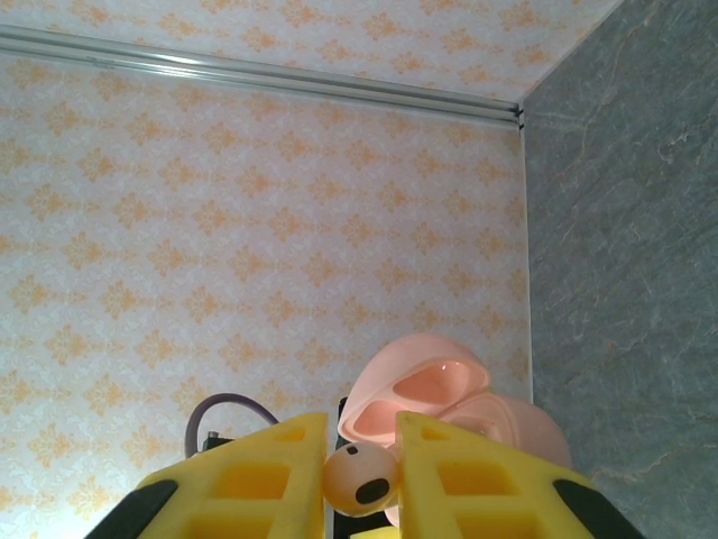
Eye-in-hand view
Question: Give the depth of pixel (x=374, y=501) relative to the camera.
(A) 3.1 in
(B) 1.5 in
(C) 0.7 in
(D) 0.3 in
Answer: A

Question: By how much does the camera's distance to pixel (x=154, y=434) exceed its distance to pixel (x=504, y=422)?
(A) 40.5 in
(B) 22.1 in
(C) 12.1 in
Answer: B

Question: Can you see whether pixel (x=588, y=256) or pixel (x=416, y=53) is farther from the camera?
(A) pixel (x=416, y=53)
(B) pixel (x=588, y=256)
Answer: A

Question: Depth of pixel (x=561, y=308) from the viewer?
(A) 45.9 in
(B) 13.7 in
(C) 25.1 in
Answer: C

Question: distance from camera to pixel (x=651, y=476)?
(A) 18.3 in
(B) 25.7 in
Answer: A

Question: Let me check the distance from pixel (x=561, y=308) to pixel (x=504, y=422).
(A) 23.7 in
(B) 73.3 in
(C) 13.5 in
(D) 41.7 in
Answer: A

